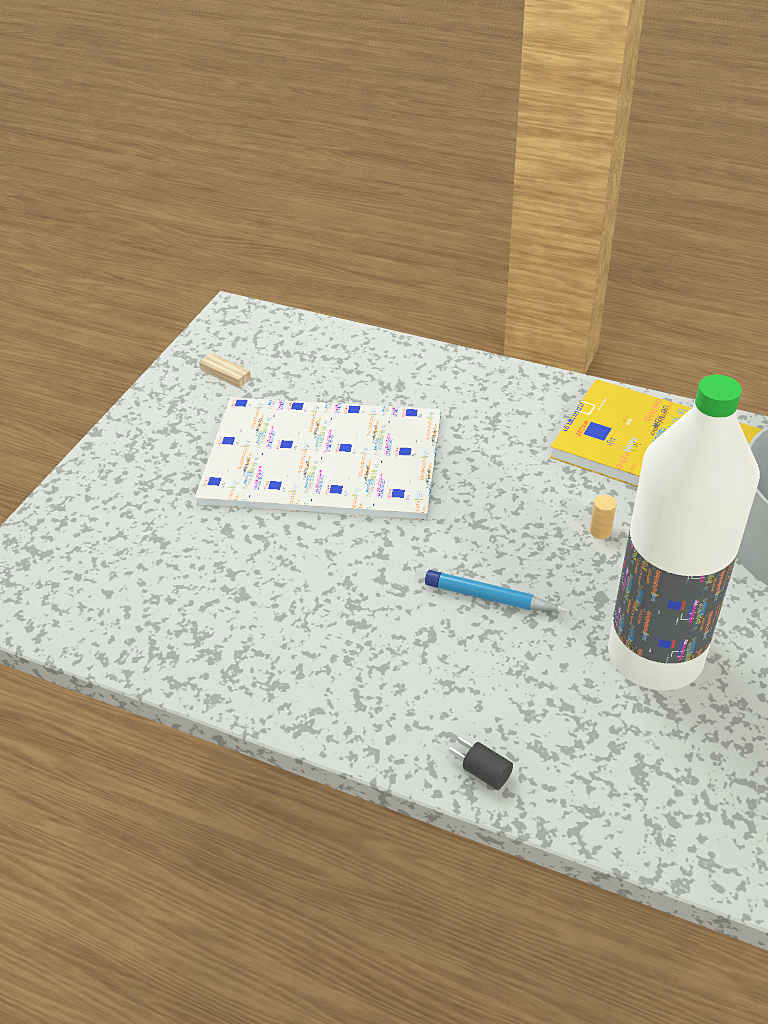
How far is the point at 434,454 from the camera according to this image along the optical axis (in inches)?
46.54

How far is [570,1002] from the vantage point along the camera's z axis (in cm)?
164.1

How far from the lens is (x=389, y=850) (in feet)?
5.989

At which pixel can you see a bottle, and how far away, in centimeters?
[683, 541], 83.3 centimeters

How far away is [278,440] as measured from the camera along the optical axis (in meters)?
1.206

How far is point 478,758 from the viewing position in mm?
897

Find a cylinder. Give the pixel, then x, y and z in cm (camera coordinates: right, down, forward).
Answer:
(603, 516), at (22.0, 0.4, 107.7)

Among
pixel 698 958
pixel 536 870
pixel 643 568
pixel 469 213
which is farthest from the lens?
pixel 469 213

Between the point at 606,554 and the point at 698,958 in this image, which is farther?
the point at 698,958

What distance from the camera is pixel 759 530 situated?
1.023 meters

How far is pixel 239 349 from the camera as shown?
53.08 inches

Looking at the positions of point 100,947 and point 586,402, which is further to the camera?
point 100,947

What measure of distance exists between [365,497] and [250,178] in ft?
8.591

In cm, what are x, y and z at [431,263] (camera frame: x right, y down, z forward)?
(13.7, -71.7, 310.5)

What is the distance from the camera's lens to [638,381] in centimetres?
269.5

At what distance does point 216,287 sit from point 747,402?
147.3 cm

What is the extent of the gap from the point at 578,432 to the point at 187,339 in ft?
1.685

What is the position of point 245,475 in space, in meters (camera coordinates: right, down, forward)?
(-0.150, -0.040, 1.168)

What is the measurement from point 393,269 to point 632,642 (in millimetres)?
2302
